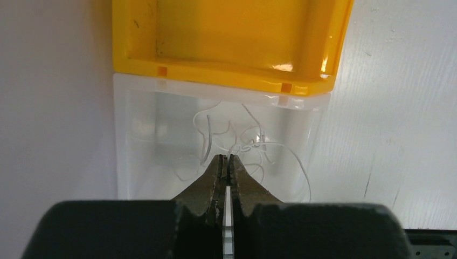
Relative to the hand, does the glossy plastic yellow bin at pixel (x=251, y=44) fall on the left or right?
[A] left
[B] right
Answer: [B]
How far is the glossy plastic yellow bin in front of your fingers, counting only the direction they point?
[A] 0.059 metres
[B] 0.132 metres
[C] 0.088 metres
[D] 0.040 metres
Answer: [B]
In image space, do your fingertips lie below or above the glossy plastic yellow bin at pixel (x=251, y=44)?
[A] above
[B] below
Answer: [B]
